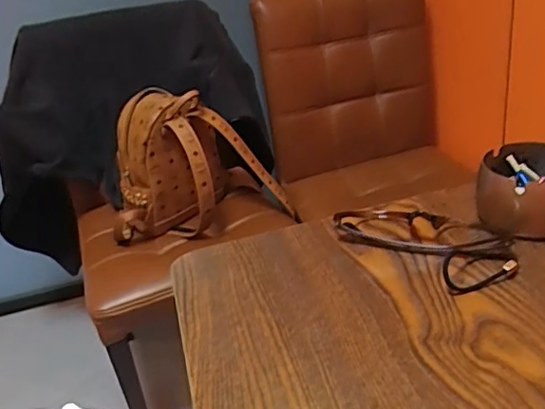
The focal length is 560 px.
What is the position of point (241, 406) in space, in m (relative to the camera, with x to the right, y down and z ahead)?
(-0.018, 0.119, 0.326)

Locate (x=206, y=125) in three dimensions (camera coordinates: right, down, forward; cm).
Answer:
(-13.5, -16.2, 115.6)

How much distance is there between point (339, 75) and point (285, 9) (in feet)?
0.628

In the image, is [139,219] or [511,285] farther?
[139,219]

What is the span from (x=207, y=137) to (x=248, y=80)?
20.1 centimetres

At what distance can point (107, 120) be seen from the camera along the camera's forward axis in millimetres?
1257

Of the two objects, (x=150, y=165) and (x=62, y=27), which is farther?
(x=62, y=27)

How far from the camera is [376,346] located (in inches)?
13.96

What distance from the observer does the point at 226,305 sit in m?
0.415

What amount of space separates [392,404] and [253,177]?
1043mm

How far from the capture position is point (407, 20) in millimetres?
1285

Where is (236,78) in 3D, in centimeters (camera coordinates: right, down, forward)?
(-8.3, -29.4, 131.1)

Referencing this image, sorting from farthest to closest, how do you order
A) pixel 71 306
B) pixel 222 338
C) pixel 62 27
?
pixel 71 306
pixel 62 27
pixel 222 338

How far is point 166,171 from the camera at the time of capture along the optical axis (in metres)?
1.140

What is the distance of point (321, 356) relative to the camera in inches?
13.93

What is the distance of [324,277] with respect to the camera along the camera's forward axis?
429 mm

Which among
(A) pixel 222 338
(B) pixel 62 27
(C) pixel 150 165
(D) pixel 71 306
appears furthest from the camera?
(D) pixel 71 306

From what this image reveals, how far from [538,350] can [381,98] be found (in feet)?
3.511

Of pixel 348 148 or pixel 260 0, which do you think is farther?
pixel 348 148

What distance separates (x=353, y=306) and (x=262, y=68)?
968 millimetres

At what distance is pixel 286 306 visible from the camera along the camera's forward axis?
40.4cm

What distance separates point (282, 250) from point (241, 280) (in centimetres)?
5.4

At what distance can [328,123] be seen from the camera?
4.300 feet
